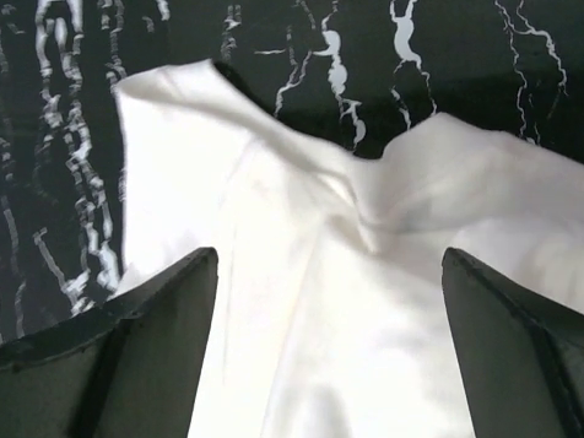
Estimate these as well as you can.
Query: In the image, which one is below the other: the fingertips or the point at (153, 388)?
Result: The point at (153, 388).
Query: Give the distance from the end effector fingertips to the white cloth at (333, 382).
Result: 3.7 inches.
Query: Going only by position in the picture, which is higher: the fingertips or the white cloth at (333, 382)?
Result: The fingertips.
